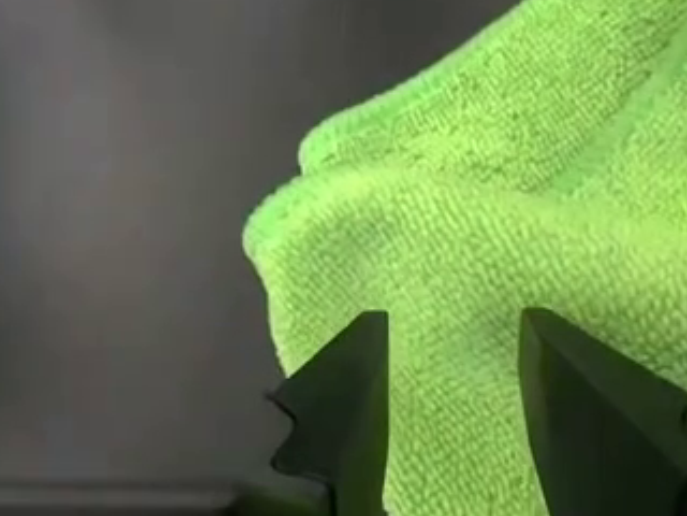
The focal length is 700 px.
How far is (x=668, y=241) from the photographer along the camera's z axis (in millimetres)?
116

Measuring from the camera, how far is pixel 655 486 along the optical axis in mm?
62

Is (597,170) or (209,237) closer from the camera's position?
(597,170)

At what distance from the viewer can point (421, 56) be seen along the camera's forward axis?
0.184 m

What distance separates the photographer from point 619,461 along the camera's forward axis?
69 mm

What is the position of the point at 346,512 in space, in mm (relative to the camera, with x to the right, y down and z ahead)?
(0, 24, 66)

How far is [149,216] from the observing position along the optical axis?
0.211 m

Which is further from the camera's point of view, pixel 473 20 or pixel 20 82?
pixel 20 82

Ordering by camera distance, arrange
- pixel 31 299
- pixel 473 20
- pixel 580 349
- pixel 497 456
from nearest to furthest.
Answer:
1. pixel 580 349
2. pixel 497 456
3. pixel 473 20
4. pixel 31 299

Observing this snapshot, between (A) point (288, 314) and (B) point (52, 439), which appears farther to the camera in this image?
(B) point (52, 439)

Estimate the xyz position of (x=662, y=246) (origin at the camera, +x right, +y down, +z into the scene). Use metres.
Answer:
(0.054, -0.002, 0.115)

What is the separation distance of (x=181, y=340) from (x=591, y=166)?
11.8 centimetres

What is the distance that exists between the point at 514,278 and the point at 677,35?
0.214 ft

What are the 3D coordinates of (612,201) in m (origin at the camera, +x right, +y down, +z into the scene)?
(0.051, -0.011, 0.129)

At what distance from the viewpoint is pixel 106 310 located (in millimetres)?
208

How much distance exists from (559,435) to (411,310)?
0.181ft

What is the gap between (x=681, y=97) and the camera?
13.1 cm

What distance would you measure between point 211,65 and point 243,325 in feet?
0.277

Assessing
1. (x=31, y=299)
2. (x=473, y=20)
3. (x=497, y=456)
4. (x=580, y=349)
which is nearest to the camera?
(x=580, y=349)

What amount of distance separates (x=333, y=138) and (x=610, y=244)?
71 mm

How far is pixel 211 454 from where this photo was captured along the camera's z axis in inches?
7.10

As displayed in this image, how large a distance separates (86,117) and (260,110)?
68 mm

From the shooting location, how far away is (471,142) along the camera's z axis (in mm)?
151
